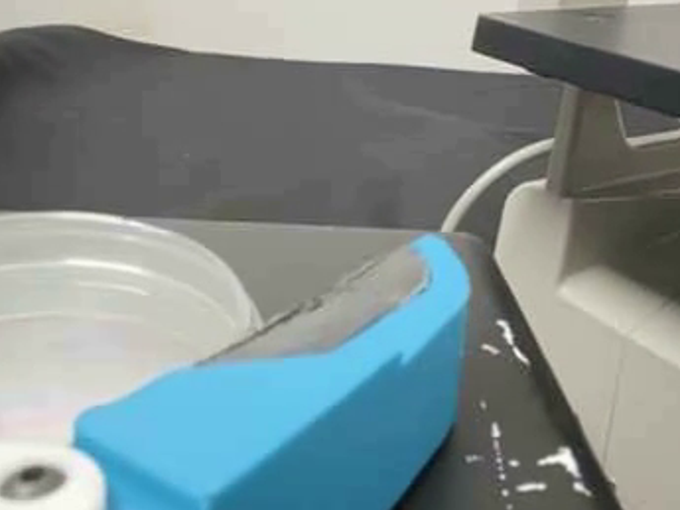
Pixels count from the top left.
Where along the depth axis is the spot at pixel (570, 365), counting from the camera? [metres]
0.324 metres
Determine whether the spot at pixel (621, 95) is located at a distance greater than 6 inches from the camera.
yep
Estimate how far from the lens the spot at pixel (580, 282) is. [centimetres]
32.2 centimetres
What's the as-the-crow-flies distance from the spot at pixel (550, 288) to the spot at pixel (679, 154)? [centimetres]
7.6 centimetres
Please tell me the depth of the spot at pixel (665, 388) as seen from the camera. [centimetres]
28.5 centimetres
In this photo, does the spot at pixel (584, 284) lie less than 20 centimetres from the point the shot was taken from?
nope
